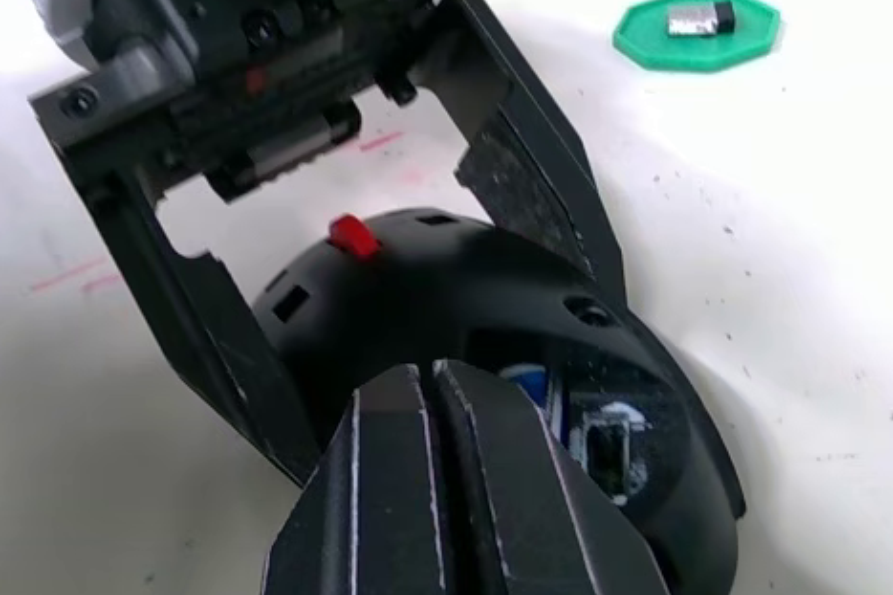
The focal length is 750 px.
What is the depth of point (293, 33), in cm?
13.0
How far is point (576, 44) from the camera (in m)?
0.236
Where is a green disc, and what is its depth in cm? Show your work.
Position in the image: (641, 35)
Edge pixels: (616, 31), (777, 31)
Size in the image = 777 - 616 = 161 px
Actual size ~ 4.5 cm
Distance = focal length * actual size / size in the image = 750 * 4.5 / 161 = 21.0 cm
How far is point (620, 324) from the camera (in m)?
0.129
